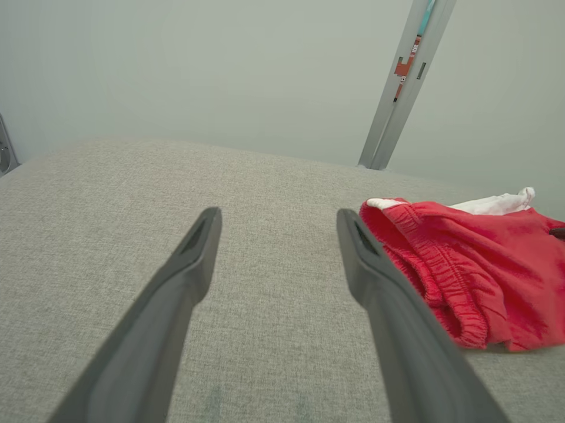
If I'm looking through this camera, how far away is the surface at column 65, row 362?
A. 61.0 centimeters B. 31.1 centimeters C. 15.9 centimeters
C. 15.9 centimeters
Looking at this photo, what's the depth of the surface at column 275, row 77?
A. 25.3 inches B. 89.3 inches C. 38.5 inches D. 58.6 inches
A. 25.3 inches
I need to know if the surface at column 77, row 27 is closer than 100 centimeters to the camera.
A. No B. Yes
B. Yes
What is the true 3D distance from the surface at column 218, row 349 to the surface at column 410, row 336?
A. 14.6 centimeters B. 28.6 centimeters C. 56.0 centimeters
A. 14.6 centimeters
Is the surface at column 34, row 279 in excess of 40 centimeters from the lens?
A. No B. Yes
A. No
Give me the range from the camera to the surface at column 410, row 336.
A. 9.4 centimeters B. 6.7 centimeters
B. 6.7 centimeters
